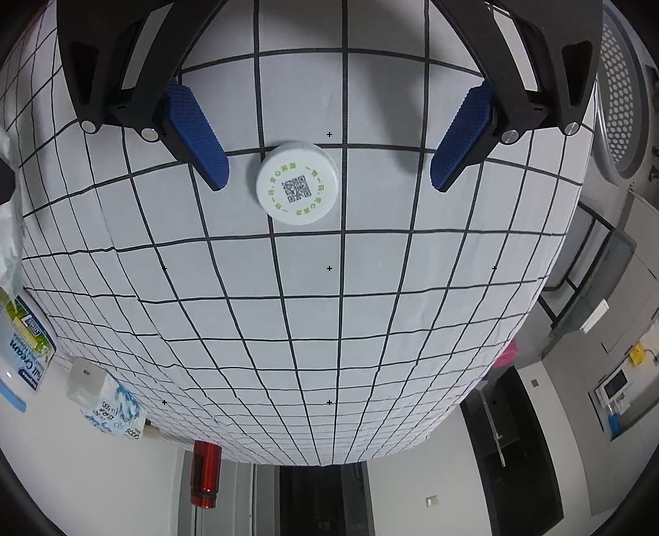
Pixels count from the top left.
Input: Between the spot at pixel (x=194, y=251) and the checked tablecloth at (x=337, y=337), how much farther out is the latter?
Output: around 5.2 centimeters
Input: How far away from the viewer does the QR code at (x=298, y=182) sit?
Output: around 10.7 centimeters
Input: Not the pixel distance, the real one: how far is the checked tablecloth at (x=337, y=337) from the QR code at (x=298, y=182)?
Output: around 12.8 centimeters
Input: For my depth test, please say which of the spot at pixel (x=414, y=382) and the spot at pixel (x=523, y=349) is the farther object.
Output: the spot at pixel (x=523, y=349)
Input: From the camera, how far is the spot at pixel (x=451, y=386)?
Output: around 28.0 centimeters
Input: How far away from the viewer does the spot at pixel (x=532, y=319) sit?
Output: around 152.5 centimeters
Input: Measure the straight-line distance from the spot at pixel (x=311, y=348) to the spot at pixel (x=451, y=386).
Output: around 22.2 centimeters
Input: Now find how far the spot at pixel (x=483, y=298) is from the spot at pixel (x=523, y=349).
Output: around 253.0 centimeters
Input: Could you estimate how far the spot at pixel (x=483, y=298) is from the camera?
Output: around 17.8 centimeters
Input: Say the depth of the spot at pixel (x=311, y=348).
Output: around 19.7 centimeters
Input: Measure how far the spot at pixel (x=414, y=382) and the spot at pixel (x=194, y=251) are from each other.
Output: around 26.0 centimeters
